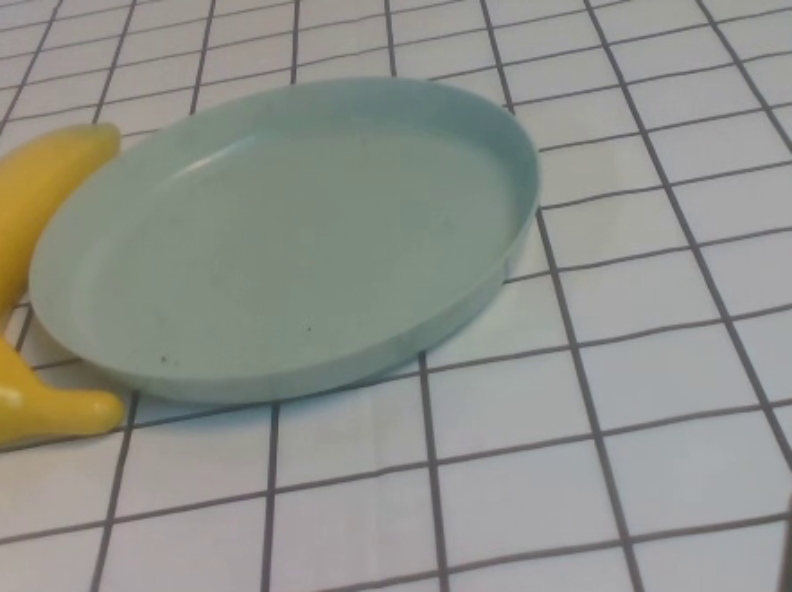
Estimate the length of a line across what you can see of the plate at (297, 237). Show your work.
Actual size ≈ 18.5 cm
Edges: (32, 303), (538, 184)
Size in pixels = √((538 − 32)² + (303 − 184)²) = 520 px
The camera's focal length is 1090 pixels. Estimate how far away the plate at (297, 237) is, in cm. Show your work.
Depth = focal length × actual size ÷ size in pixels = 1090 × 18.5 ÷ 520 = 38.8 cm
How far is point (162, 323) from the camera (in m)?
0.390
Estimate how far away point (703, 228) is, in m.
0.390
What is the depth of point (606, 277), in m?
0.377
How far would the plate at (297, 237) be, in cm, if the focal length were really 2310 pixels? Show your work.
Depth = focal length × actual size ÷ size in pixels = 2310 × 18.5 ÷ 520 = 82.2 cm
